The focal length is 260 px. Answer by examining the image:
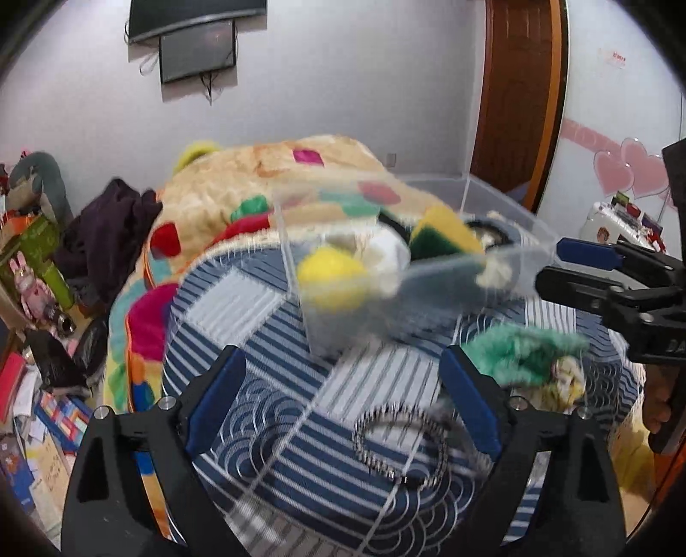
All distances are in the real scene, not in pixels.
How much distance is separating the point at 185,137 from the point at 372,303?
4.756 ft

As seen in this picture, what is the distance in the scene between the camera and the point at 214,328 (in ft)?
0.66

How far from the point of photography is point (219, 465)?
0.391 feet

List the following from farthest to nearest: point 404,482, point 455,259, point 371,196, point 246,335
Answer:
point 371,196
point 246,335
point 455,259
point 404,482

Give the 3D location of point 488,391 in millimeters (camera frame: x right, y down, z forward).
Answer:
(49, 38, 73)

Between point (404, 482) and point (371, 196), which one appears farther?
point (371, 196)

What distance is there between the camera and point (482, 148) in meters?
1.82

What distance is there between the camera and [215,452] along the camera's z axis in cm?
12.5

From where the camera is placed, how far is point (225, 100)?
1.05m

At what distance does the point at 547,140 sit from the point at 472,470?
136.7 cm

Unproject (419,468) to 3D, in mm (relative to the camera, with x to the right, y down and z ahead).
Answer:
(46, 116, 124)

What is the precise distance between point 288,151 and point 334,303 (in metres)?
0.69

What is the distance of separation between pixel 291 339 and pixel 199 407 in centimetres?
13.0

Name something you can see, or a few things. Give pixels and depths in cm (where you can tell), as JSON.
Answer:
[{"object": "green fuzzy cloth", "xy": [518, 351], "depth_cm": 12.8}, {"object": "white cloth", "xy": [388, 253], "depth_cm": 18.7}, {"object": "door", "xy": [515, 98], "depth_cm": 132.2}, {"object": "yellow-green sponge", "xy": [446, 236], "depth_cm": 18.4}, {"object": "clear plastic bin", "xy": [493, 196]}, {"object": "yellow ball", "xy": [332, 274]}]

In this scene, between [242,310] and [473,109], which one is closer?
[242,310]

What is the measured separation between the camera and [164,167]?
109.6 centimetres

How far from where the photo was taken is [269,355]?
184mm

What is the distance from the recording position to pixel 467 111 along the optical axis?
1730mm
